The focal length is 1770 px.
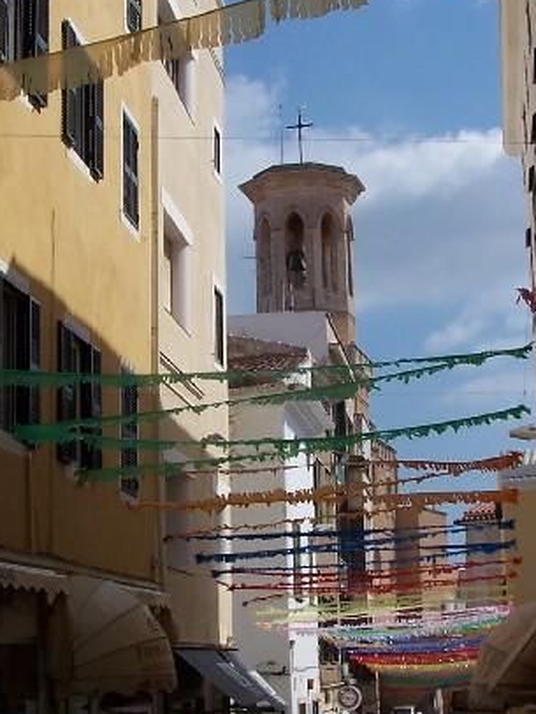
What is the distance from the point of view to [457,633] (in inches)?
1737

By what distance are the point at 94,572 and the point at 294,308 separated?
47.9 metres

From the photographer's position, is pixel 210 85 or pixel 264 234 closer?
pixel 210 85

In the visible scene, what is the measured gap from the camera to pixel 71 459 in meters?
19.9

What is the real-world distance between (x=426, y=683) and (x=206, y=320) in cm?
3205

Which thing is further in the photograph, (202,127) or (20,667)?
(202,127)

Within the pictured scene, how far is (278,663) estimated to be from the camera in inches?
1737

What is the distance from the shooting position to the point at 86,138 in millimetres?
21147

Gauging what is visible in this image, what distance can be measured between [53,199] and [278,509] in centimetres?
2534

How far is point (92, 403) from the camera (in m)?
20.9

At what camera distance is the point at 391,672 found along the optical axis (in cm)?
5632

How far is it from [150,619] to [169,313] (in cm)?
806

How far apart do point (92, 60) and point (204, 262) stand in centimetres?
2017

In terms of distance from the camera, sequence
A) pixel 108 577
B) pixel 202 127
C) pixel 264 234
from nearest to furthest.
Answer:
1. pixel 108 577
2. pixel 202 127
3. pixel 264 234

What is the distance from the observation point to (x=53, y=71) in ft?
29.8

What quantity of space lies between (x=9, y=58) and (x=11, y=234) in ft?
5.86

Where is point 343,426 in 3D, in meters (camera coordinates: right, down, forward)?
(2.62, 2.41, 61.39)

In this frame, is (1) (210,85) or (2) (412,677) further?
(2) (412,677)

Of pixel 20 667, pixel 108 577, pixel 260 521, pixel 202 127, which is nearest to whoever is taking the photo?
pixel 20 667

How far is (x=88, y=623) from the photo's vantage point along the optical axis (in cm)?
1817

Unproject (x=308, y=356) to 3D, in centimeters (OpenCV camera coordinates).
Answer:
(122, -3, 5346)

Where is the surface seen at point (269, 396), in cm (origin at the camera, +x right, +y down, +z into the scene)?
(2, 39, 1729)

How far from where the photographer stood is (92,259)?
69.6ft
